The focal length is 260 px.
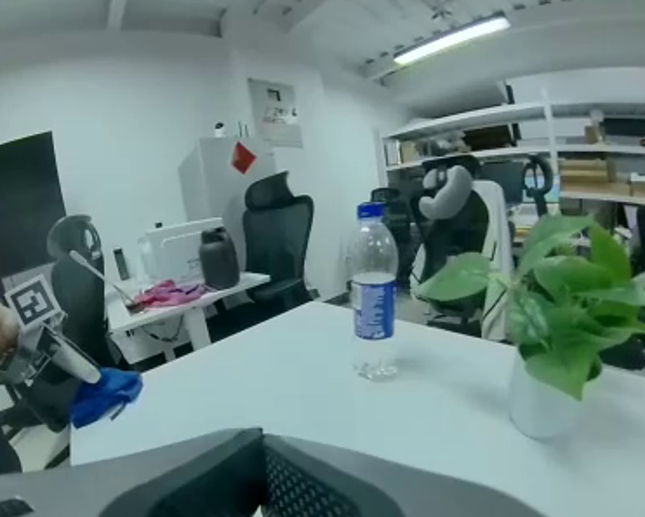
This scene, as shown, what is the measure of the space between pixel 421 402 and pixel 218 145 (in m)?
1.602

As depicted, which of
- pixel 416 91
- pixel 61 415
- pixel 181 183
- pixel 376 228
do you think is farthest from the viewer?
pixel 416 91

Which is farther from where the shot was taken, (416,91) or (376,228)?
(416,91)

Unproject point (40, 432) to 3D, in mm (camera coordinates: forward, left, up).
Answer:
(661, 1402, -840)

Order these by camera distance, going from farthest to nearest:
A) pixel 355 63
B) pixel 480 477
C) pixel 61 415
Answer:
pixel 355 63, pixel 61 415, pixel 480 477

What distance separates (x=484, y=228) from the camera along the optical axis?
4.111 feet

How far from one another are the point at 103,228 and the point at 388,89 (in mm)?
3867

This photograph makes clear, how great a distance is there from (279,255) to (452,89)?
3.583 metres

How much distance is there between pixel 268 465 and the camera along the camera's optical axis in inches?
3.18

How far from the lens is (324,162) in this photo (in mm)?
2602

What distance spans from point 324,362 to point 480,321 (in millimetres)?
1384

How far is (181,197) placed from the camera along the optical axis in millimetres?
1770

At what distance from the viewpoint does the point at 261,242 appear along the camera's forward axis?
1.455m

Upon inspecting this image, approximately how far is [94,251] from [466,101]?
15.236 feet

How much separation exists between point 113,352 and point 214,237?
0.760 metres

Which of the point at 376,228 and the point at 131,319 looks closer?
the point at 376,228

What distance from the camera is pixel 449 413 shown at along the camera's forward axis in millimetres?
272

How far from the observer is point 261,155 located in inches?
64.90

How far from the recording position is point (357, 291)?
0.342 m

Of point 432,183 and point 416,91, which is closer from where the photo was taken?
point 432,183

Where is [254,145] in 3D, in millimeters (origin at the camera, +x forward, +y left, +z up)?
(1607, 410, 733)

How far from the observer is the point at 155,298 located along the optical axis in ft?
2.463

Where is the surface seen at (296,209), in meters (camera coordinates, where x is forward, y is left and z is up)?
(1.340, 0.129, 0.250)
